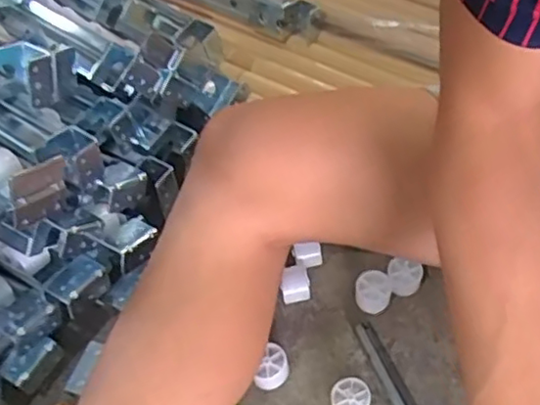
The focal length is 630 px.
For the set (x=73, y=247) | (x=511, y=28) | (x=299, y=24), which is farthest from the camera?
(x=299, y=24)

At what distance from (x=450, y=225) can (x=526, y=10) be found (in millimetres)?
130

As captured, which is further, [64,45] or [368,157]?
[64,45]

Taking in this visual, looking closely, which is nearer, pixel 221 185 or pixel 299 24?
pixel 221 185

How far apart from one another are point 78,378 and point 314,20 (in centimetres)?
48.6

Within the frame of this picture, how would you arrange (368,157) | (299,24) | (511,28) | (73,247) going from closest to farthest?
(511,28), (368,157), (73,247), (299,24)

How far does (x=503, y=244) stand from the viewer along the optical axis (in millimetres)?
356

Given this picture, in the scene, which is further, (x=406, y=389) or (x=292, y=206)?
(x=406, y=389)

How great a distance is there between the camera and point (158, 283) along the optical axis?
506mm

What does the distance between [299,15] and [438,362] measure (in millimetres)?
452

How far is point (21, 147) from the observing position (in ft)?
1.72

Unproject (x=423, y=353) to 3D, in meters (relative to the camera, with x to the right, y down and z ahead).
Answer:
(0.143, 0.141, 0.575)

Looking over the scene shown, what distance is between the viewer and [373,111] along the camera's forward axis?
49.8 centimetres

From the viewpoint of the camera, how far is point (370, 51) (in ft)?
2.49

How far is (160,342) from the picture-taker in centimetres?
48.8

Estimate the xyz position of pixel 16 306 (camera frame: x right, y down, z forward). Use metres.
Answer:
(-0.204, 0.085, 0.549)

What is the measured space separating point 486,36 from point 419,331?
344mm

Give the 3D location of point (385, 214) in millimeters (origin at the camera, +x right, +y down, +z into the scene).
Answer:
(94, 10, 502)

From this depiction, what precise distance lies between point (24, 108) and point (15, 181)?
4.22 inches

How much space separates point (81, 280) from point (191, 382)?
14.4cm

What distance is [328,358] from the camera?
58.4 centimetres

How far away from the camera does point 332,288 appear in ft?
2.07

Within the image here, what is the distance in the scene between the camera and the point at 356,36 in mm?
768
